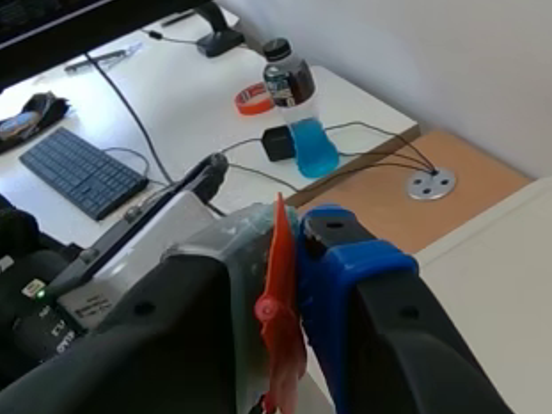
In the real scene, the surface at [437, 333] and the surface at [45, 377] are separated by 4.6 cm, point to point.
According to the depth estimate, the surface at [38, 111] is 163.0 cm from the camera.
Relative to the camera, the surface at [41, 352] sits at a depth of 25.3 cm.
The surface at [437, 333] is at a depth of 8.8 cm.
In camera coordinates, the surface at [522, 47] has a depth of 83.4 cm.
